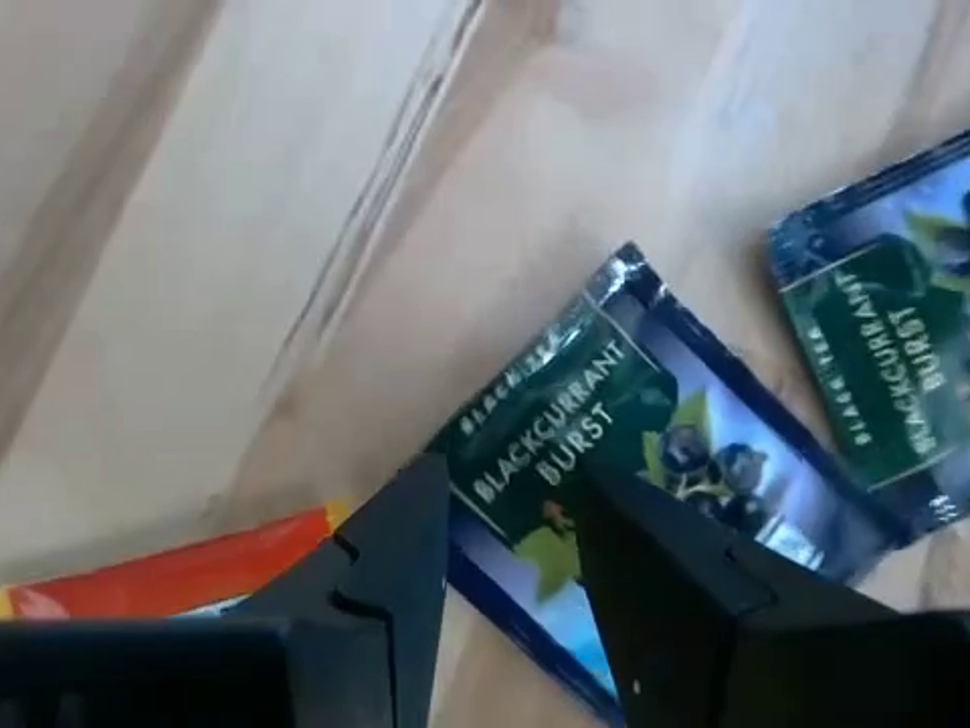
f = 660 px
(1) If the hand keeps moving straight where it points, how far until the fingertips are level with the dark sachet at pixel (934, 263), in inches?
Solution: 1.0 in from the fingertips.
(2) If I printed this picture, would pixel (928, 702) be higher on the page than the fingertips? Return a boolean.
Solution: False.
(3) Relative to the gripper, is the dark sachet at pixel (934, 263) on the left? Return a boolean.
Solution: False
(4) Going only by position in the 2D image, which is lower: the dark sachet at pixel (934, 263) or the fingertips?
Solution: In the 2D image, the fingertips appear lower than the dark sachet at pixel (934, 263).
